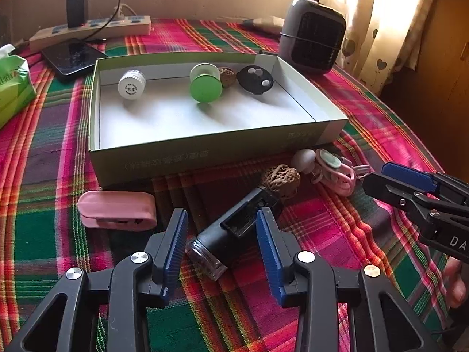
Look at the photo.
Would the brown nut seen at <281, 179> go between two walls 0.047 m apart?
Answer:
Yes.
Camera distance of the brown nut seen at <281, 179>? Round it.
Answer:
Its depth is about 15 cm.
